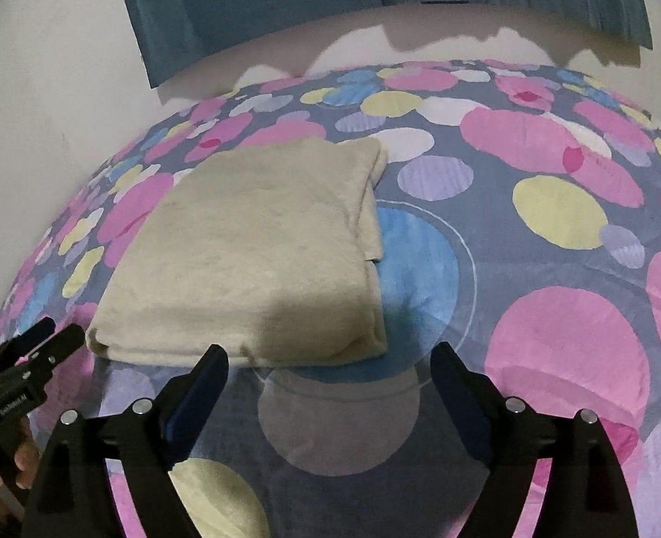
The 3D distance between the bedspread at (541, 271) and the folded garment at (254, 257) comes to nineteen centimetres.
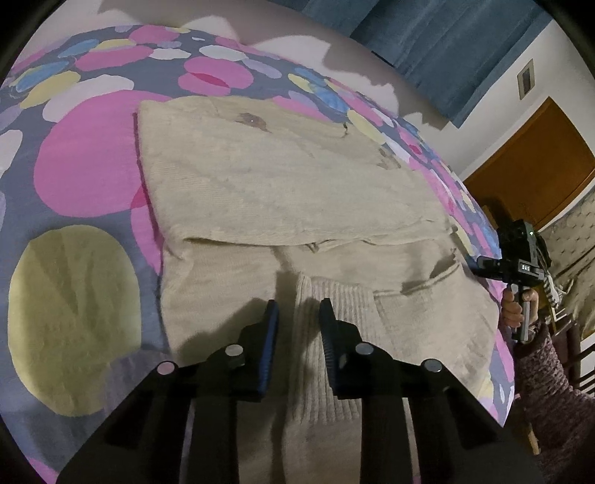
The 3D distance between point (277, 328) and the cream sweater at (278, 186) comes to eleven centimetres.
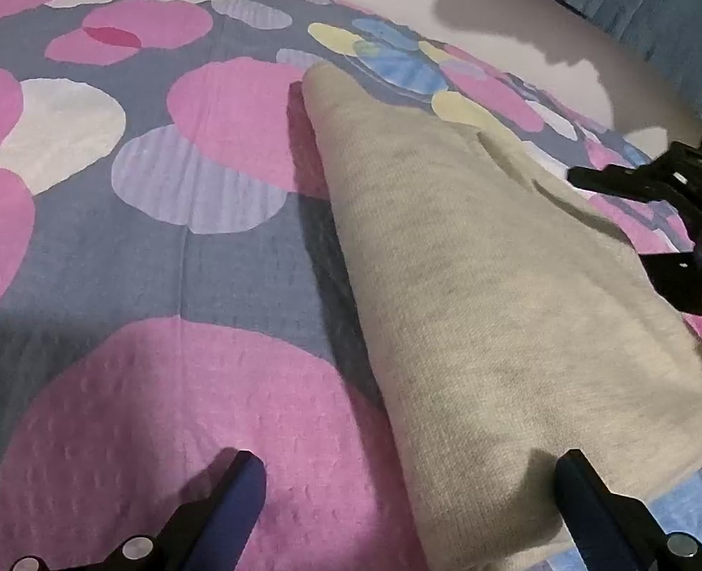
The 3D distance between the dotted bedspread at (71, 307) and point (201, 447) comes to six centimetres.
